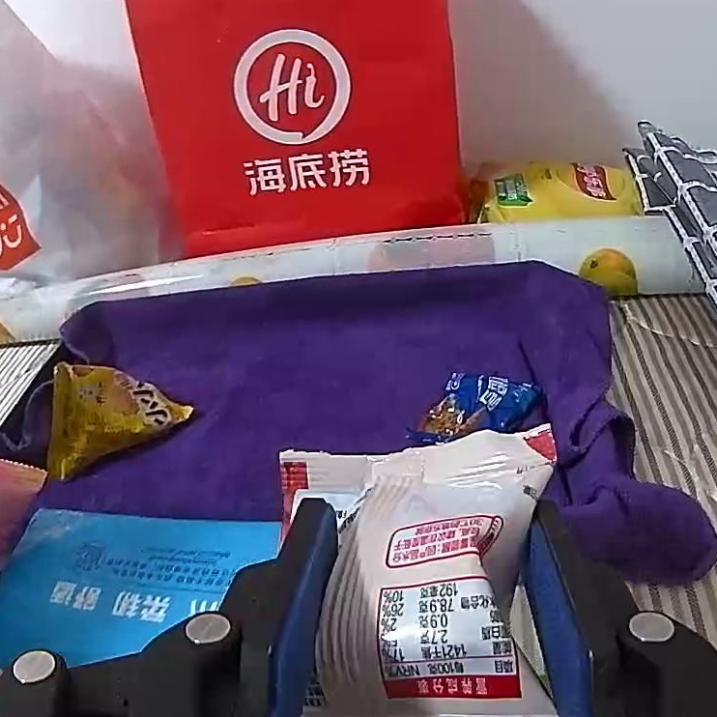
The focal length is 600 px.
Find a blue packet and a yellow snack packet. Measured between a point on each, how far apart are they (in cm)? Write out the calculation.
Blue packet: pixel (482, 401), depth ≈ 29.1 cm
Yellow snack packet: pixel (100, 410), depth ≈ 28.5 cm
Difference across the image ≈ 20.2 cm
Depth difference = 29.1 - 28.5 = 0.6 cm
Distance = √(difference across the image² + depth difference²) = √(20.2² + 0.6²) = 20.2 cm
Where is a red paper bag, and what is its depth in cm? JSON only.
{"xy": [294, 56], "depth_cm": 35.6}
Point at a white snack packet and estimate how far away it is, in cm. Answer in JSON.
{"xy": [423, 675], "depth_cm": 8.8}
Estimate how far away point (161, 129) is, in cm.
38.9
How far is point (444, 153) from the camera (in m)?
0.392
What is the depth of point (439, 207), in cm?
41.6
